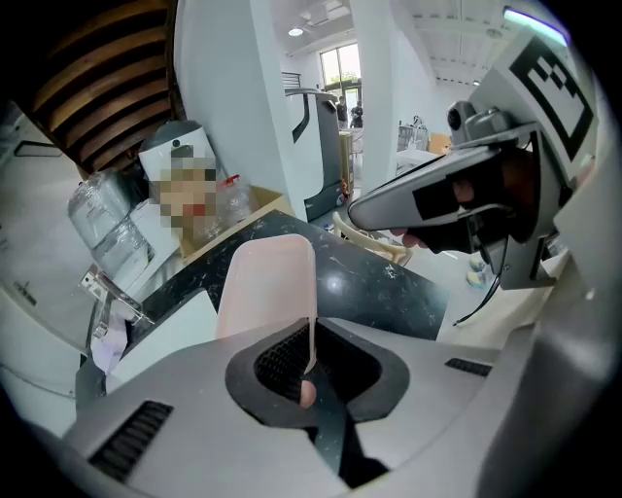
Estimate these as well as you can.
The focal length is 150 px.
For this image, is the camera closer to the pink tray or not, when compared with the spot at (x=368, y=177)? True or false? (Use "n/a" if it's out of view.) True
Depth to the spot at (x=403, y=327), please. 7.0 inches
